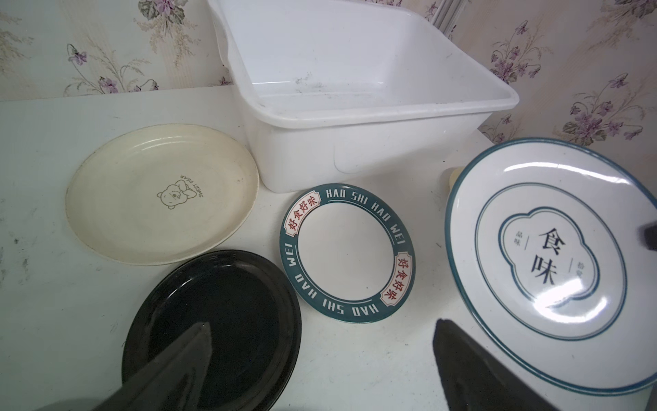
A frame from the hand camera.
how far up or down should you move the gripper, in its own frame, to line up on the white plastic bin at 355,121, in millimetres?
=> Up: 51 millimetres.
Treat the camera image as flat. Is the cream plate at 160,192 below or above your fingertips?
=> Above.
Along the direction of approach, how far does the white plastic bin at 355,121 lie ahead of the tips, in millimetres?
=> Approx. 188 millimetres.
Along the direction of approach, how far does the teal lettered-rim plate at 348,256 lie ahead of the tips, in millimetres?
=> Approx. 179 millimetres.
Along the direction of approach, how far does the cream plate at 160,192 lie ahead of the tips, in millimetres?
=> Approx. 208 millimetres.
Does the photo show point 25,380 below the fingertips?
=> Yep.
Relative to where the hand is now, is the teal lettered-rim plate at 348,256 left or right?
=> Right.
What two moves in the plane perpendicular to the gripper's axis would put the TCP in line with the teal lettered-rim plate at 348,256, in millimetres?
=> Right: 35 millimetres; down: 106 millimetres.
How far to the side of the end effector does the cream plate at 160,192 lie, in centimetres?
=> Left: 20.4 centimetres.
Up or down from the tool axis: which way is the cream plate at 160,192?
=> Down.
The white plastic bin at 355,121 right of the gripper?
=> Yep.
